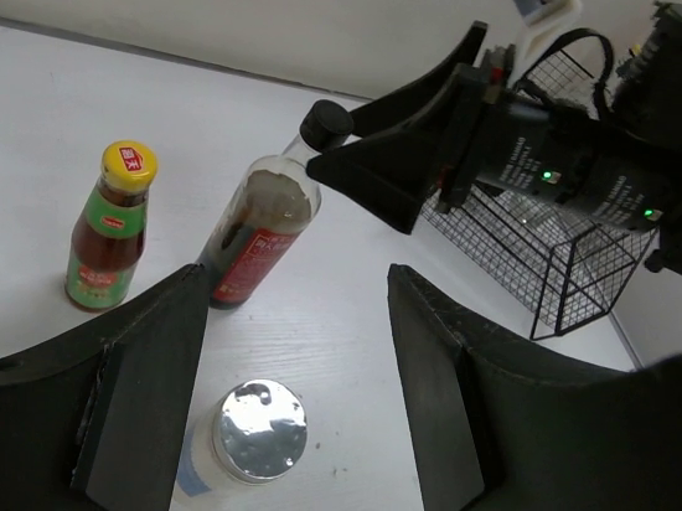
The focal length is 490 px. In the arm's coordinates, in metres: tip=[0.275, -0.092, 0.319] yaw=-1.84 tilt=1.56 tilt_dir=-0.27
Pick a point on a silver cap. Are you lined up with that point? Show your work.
Silver cap: pixel (261, 423)
Where the gripper would land if it went straight down: (132, 469)
Gap right in the picture: about 0.049 m
Gap up in the picture: about 0.003 m
Picture right, in the arm's axes = (cos(yaw), sin(yaw)) = (cos(-1.84), sin(-1.84)) = (-0.266, -0.964)
Picture up, in the arm's axes = (-sin(yaw), cos(yaw)) = (0.964, -0.266)
Move = gap right * picture right + gap up * picture up = 0.049 * (-0.266, -0.964) + 0.003 * (0.964, -0.266) = (-0.010, -0.048) m
Goal = tip + move = (0.275, -0.092) + (-0.010, -0.048) = (0.265, -0.140) m
Distance to move = sqrt((-0.010)^2 + (-0.048)^2) = 0.049 m
Lined up (within 0.02 m)? 0.049 >= 0.02, so no
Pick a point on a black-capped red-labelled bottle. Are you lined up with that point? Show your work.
Black-capped red-labelled bottle: pixel (275, 204)
Where the gripper would land if it went straight down: (132, 469)
Gap right in the picture: about 0.041 m
Gap up in the picture: about 0.151 m
Picture right, in the arm's axes = (cos(yaw), sin(yaw)) = (cos(-1.84), sin(-1.84)) = (-0.266, -0.964)
Picture up, in the arm's axes = (-sin(yaw), cos(yaw)) = (0.964, -0.266)
Move = gap right * picture right + gap up * picture up = 0.041 * (-0.266, -0.964) + 0.151 * (0.964, -0.266) = (0.135, -0.080) m
Goal = tip + move = (0.275, -0.092) + (0.135, -0.080) = (0.410, -0.172) m
Distance to move = sqrt(0.135^2 + (-0.080)^2) = 0.157 m
Lined up (within 0.02 m)? 0.157 >= 0.02, so no
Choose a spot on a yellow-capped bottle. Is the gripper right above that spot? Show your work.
Yellow-capped bottle: pixel (107, 243)
Where the gripper would land if it went straight down: (132, 469)
Gap right in the picture: about -0.063 m
Gap up in the picture: about 0.118 m
Picture right, in the arm's axes = (cos(yaw), sin(yaw)) = (cos(-1.84), sin(-1.84)) = (-0.266, -0.964)
Picture up, in the arm's axes = (-sin(yaw), cos(yaw)) = (0.964, -0.266)
Move = gap right * picture right + gap up * picture up = -0.063 * (-0.266, -0.964) + 0.118 * (0.964, -0.266) = (0.131, 0.029) m
Goal = tip + move = (0.275, -0.092) + (0.131, 0.029) = (0.406, -0.063) m
Distance to move = sqrt(0.131^2 + 0.029^2) = 0.134 m
Lined up (within 0.02 m)? 0.134 >= 0.02, so no
